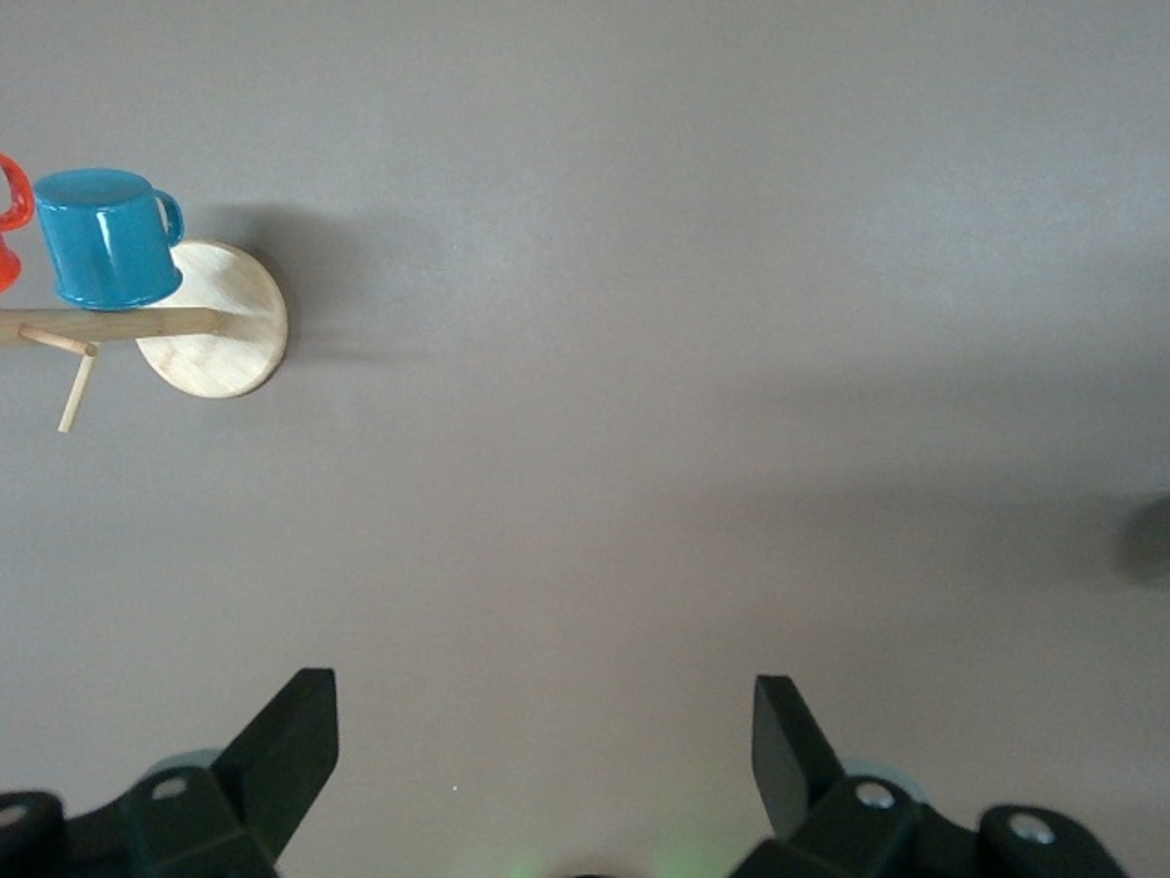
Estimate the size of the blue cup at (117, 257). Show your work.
Actual size ~ 9.1 cm
Edges: (100, 168), (128, 308)
Apparent size = sqrt((128 - 100)**2 + (308 - 168)**2) = 143 px
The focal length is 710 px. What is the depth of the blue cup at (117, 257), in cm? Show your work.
Depth = focal length * actual size / apparent size = 710 * 9.1 / 143 = 45.2 cm
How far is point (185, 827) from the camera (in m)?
0.100
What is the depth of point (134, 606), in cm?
66.2
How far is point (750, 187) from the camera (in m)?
0.563
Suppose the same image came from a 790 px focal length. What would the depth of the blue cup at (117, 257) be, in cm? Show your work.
Depth = focal length * actual size / apparent size = 790 * 9.1 / 143 = 50.3 cm
